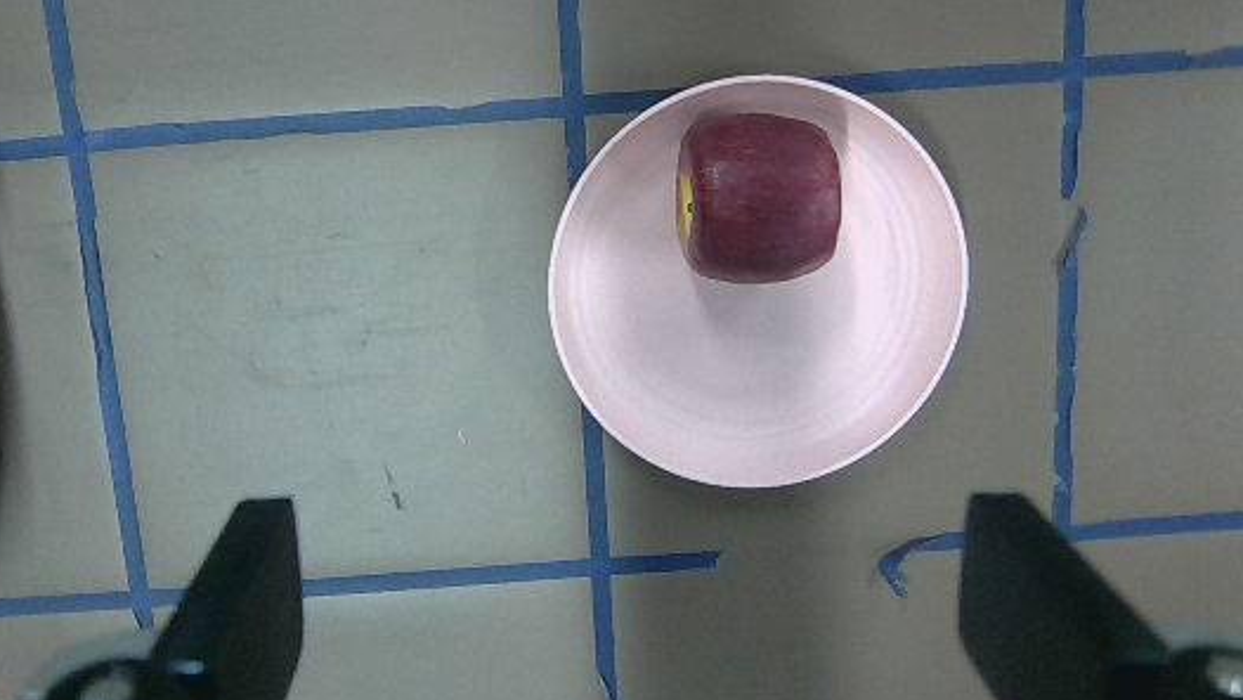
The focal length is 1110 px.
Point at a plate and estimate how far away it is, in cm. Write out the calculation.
Position in the image: (736, 386)
Endpoints: (549, 281), (967, 281)
Size in pixels = 967 - 549 = 418 px
True size ≈ 19.7 cm
Distance from the camera = focal length * true size / size in pixels = 1110 * 19.7 / 418 = 52.3 cm
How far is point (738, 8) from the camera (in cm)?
52.0
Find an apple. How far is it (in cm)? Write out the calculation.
Position in the image: (757, 173)
Endpoints: (758, 112), (758, 282)
Size in pixels = 282 - 112 = 170 px
True size ≈ 7.4 cm
Distance from the camera = focal length * true size / size in pixels = 1110 * 7.4 / 170 = 48.3 cm
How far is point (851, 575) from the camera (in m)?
0.576
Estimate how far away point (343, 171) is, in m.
0.533
